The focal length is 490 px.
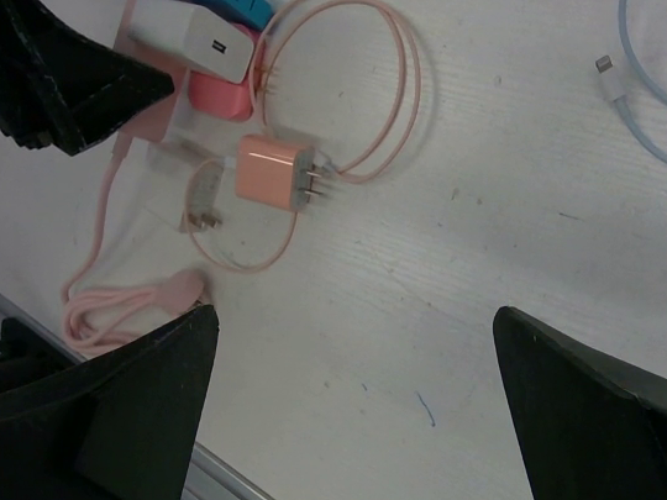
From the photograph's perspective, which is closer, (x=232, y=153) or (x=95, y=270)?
(x=232, y=153)

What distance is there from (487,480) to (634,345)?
118 mm

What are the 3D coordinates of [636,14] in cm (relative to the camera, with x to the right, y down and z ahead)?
(14.3, -11.2, 22.2)

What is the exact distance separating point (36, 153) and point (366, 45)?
40.4cm

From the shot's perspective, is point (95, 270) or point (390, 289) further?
point (95, 270)

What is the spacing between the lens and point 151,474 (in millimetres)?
104

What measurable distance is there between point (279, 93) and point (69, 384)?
0.287 meters

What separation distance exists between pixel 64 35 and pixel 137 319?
0.264m

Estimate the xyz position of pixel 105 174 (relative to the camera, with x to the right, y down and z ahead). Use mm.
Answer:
(-203, -67, 444)

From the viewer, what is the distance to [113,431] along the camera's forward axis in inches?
3.46

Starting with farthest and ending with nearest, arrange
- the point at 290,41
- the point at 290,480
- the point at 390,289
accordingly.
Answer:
the point at 290,480 → the point at 290,41 → the point at 390,289

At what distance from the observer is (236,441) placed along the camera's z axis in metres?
0.397

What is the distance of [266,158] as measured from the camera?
1.007ft

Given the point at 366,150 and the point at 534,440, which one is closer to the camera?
the point at 534,440

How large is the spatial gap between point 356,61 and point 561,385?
25.7 cm

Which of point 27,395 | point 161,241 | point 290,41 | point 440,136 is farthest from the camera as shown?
point 161,241

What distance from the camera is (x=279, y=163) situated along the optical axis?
304mm

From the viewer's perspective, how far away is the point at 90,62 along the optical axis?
0.924 ft

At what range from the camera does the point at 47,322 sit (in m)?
0.548

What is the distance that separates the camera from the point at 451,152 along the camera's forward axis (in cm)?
27.7

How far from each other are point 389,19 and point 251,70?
0.102 metres

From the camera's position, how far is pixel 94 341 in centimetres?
49.4

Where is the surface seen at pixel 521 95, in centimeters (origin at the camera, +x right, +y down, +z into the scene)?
(10.0, -8.2, 25.3)
